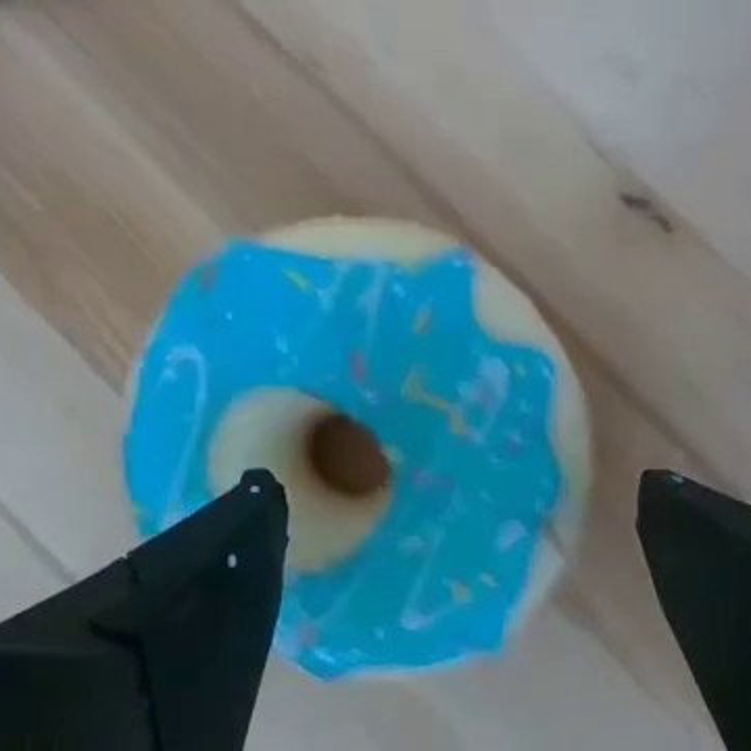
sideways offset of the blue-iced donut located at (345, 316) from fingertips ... 1.8 cm left
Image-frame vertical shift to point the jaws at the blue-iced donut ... Up
